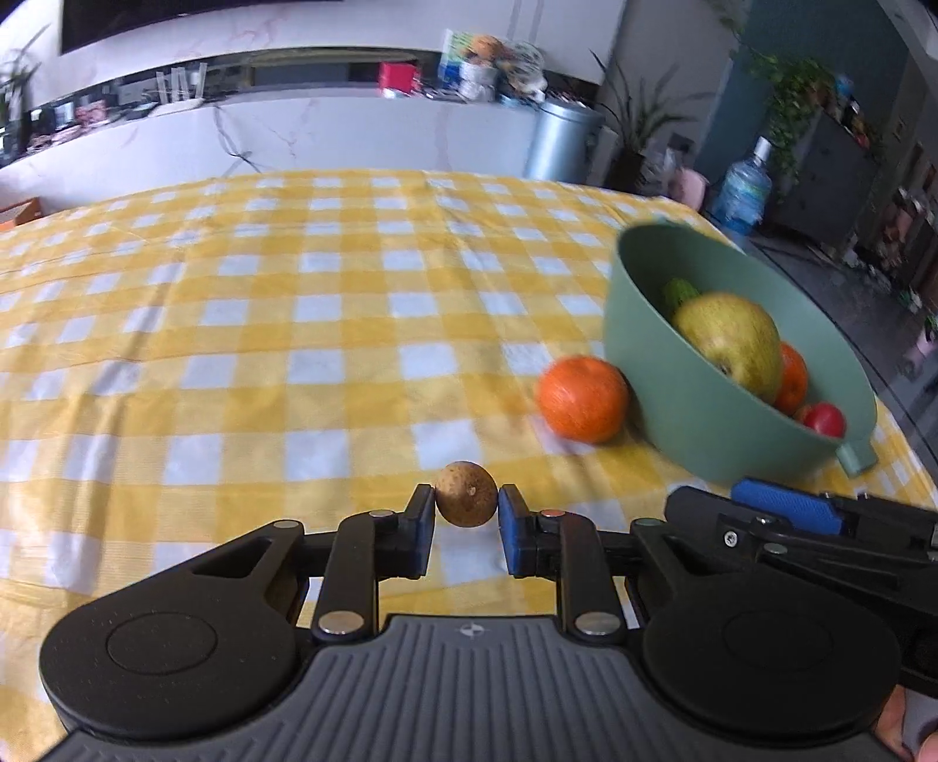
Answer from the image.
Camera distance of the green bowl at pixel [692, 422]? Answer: 18.1 centimetres, roughly.
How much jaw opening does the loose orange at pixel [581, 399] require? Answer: Probably around 4.8 centimetres.
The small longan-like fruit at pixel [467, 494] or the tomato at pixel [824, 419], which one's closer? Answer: The small longan-like fruit, by the look of it.
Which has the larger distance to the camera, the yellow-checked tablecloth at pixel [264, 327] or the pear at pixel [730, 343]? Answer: The yellow-checked tablecloth is the more distant one.
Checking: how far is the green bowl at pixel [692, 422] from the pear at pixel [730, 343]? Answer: 4.2 centimetres or so.
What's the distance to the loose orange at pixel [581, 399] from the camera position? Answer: 19.9 centimetres.
